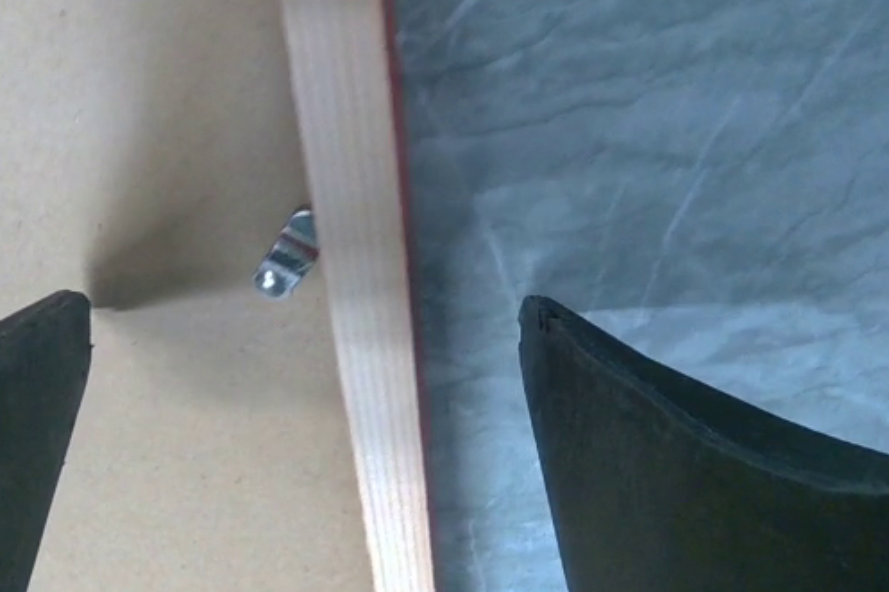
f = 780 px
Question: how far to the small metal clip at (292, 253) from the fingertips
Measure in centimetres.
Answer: 1.1 cm

